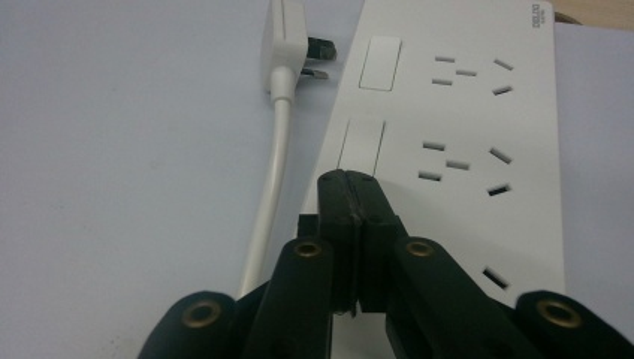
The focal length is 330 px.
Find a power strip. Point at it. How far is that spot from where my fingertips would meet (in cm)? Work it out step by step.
Where the fingertips would meet: at (342, 198), depth ≈ 11.2 cm
Power strip: at (443, 123), depth ≈ 12.6 cm
Ahead = object depth − fingertip depth = 12.6 − 11.2 = 1.4 cm
Right of the fingertips ≈ 4.0 cm
Down from the fingertips ≈ -2.8 cm
Straight-line distance = √(ahead² + right² + down²) = √(1.4² + 4.0² + (-2.8)²) = 5.1 cm
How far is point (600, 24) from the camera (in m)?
0.197
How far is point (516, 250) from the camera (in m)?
0.102
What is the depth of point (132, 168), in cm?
16.5
